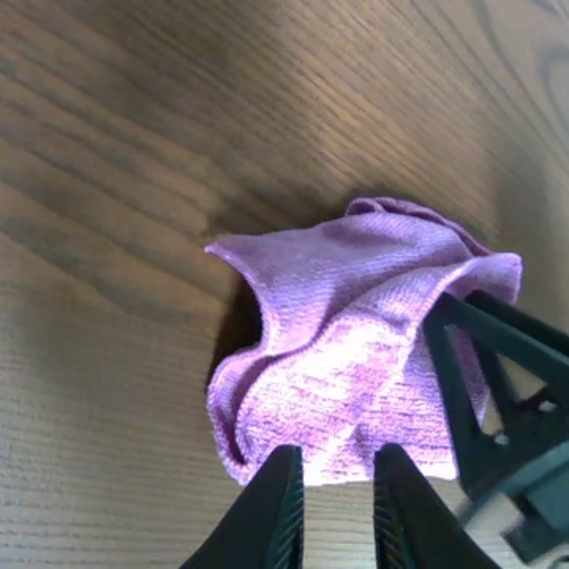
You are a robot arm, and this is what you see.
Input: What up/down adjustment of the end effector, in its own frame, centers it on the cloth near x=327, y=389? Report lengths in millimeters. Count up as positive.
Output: -68
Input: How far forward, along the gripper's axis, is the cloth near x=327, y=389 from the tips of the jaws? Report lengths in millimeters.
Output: 111
